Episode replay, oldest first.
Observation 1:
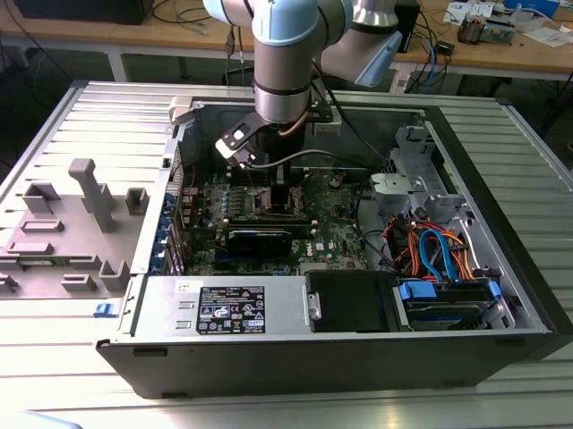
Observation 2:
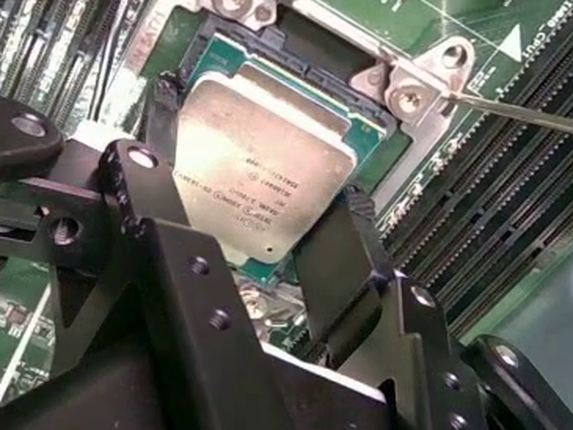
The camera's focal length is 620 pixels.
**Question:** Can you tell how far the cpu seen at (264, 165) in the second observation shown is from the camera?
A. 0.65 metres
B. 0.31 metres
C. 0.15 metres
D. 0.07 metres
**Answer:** C

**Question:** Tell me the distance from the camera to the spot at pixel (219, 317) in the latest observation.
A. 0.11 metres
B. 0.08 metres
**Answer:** B

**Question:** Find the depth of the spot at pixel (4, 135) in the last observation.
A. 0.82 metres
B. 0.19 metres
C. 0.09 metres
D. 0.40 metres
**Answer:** C

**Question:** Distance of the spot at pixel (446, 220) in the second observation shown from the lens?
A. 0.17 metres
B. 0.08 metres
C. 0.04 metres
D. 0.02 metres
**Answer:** A

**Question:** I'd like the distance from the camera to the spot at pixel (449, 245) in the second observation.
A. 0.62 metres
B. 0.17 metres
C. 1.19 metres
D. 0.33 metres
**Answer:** B

